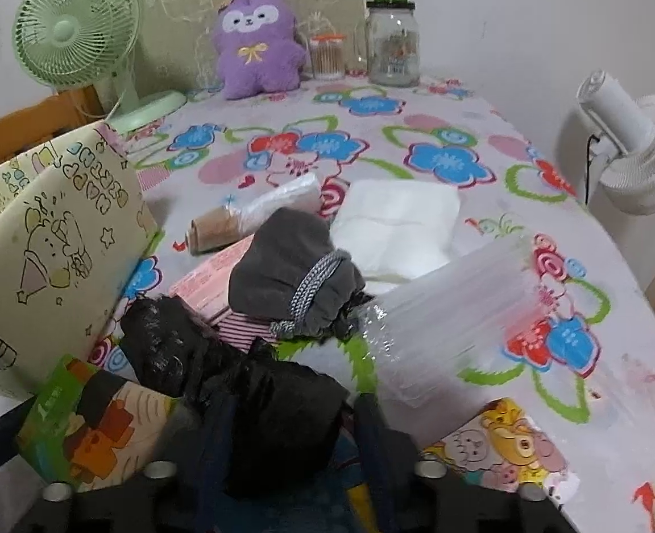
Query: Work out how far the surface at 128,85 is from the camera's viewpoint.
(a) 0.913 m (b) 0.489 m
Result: b
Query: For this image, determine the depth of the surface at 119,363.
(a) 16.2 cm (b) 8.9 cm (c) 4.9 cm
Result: a
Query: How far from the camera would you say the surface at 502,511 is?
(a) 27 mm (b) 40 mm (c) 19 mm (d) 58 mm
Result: d
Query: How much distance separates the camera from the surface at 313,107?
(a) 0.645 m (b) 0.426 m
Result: b
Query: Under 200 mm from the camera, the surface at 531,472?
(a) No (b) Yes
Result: b
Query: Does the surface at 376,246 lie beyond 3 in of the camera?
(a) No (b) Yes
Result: b
